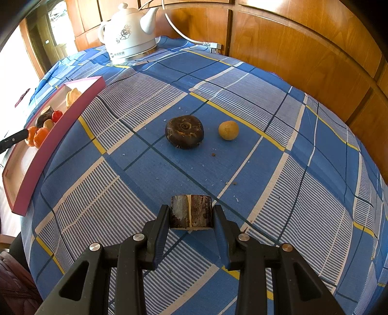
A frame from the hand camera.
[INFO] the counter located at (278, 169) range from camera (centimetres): 15.7
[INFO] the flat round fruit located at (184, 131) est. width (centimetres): 4.3
